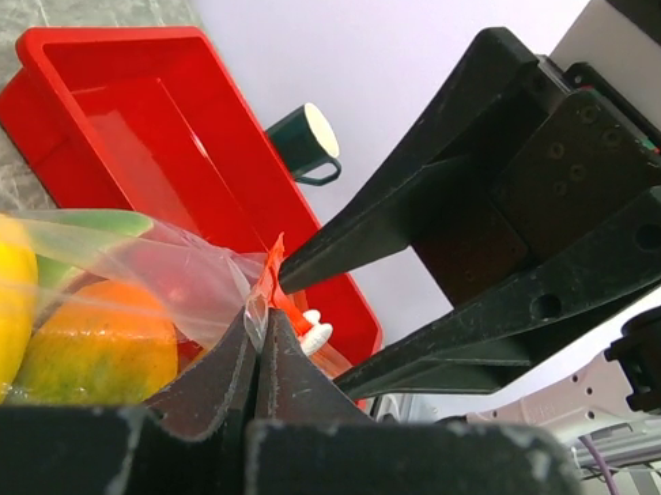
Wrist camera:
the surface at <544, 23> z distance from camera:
756mm
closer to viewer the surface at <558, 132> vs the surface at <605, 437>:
the surface at <558, 132>
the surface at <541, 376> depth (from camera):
906mm
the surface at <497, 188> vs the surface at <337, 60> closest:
the surface at <497, 188>
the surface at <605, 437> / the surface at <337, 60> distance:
717mm
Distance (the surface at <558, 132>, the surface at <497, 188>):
30mm
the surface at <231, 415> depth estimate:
75mm
